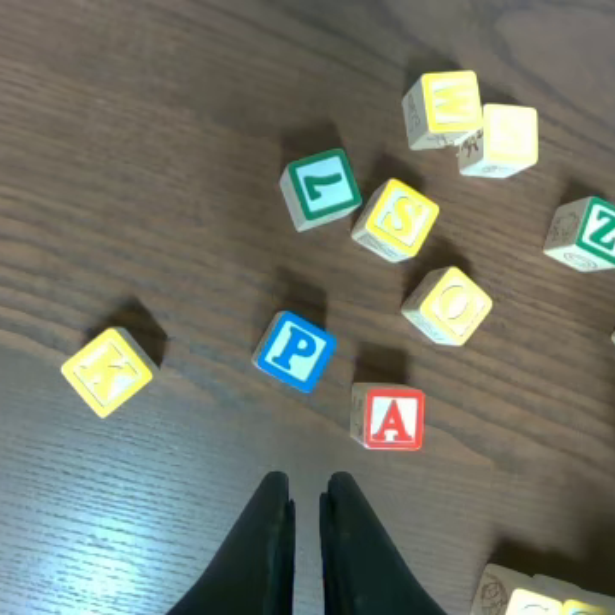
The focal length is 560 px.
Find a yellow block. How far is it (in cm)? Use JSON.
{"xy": [404, 212], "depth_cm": 27.5}
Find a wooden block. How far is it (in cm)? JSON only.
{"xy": [111, 368], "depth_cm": 25.0}
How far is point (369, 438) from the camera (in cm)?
26.9
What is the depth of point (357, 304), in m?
0.301
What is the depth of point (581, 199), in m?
0.325
